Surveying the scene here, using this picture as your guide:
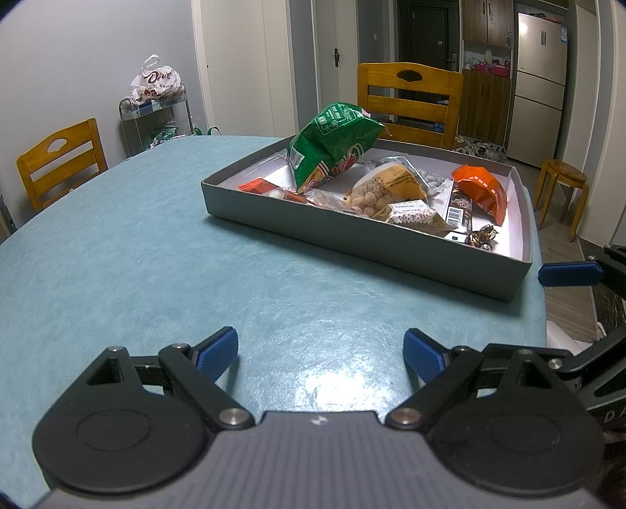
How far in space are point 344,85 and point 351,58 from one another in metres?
0.371

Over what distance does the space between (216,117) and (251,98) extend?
41.3 centimetres

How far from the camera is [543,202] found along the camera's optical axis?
1.790 meters

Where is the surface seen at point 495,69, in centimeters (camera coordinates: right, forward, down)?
(212.3, 236.0, -217.7)

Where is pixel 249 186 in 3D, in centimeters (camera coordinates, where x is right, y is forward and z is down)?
(-7.1, 30.4, -7.5)

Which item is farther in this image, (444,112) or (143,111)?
(143,111)

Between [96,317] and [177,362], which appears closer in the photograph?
[177,362]

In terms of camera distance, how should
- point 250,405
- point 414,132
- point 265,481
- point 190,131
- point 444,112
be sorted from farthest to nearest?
point 190,131
point 414,132
point 444,112
point 250,405
point 265,481

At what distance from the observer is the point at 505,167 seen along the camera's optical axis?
0.954 ft

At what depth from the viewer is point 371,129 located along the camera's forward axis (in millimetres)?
275

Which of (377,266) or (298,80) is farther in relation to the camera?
(298,80)

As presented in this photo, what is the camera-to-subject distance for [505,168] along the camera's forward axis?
292 mm

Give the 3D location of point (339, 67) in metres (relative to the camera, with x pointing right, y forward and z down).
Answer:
(0.300, 2.916, -2.226)

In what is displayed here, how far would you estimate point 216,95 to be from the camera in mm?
1697

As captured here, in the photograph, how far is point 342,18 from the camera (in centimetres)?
248.7

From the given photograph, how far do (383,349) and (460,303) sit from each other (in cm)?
7.1

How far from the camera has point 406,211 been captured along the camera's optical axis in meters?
0.213

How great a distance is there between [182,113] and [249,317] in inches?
63.44

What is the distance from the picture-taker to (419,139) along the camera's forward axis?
3.450 feet

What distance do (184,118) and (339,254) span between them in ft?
5.140

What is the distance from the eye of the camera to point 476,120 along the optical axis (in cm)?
280.1

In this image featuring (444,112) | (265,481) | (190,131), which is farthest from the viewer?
(190,131)

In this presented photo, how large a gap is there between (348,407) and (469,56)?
152.57 inches
